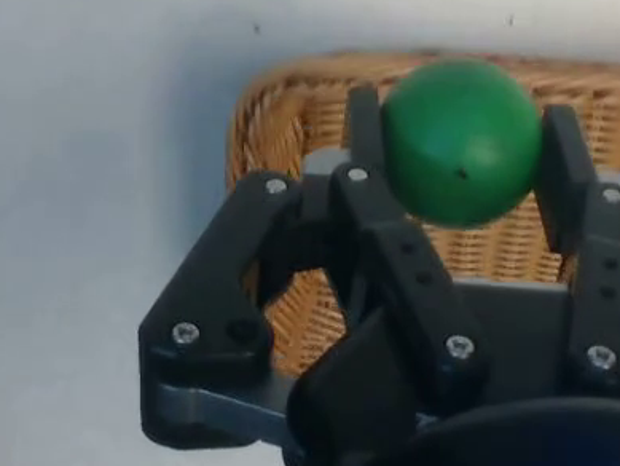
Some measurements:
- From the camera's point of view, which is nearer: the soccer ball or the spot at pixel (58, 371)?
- no soccer ball visible
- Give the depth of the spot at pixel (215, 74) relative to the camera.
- 45.6 cm
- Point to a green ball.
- (461, 141)
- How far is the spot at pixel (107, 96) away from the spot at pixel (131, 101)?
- 1.1 cm
